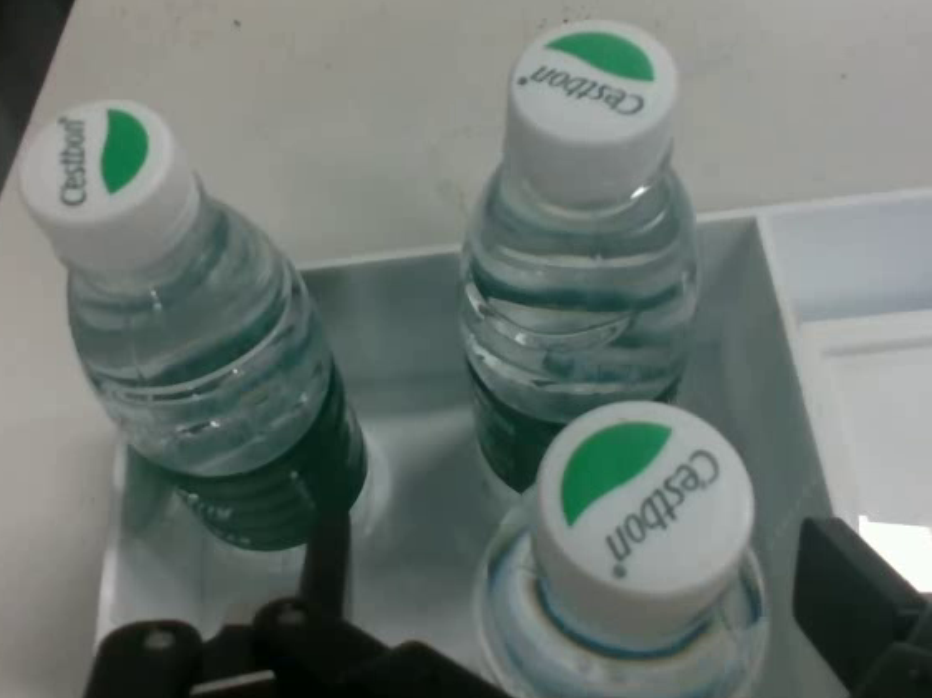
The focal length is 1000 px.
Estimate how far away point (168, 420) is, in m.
0.243
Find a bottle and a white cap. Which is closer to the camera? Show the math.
Bottle: pixel (579, 249), depth ≈ 21.4 cm
White cap: pixel (108, 181), depth ≈ 19.2 cm
Comparison: 19.2 < 21.4
Answer: white cap
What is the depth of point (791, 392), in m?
0.279
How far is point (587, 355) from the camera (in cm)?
23.6
